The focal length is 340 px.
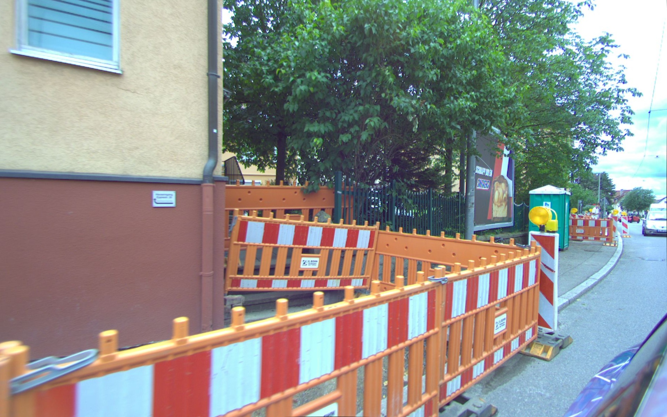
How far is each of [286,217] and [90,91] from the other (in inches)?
107

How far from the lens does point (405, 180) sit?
25.0ft

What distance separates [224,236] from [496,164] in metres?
9.03

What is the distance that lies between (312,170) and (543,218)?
33.9 ft

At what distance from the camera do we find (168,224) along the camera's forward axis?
3.46 meters

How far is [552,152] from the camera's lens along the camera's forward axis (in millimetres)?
12692

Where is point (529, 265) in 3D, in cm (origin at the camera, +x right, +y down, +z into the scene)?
(491, 143, 844)

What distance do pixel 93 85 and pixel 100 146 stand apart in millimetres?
556

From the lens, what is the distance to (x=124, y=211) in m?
3.27

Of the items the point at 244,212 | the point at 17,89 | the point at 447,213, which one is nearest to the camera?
the point at 17,89

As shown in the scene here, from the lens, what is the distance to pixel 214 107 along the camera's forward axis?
361 centimetres

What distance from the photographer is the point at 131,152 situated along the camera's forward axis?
337 cm

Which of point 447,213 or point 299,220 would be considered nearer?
point 299,220

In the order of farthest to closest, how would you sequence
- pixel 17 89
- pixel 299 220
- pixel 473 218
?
pixel 473 218 → pixel 299 220 → pixel 17 89

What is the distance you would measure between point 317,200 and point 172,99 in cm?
247

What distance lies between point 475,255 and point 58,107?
8873 mm

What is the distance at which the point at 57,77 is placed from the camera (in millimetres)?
3096

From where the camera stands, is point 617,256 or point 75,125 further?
point 617,256

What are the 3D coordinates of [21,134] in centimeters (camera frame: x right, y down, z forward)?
(-264, -58, 296)

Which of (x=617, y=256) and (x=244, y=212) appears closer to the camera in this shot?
(x=244, y=212)

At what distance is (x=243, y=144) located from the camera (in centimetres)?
1136

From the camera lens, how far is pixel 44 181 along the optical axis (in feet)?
9.77

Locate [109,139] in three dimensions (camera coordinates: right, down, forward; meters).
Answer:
(-2.10, -0.59, 3.30)
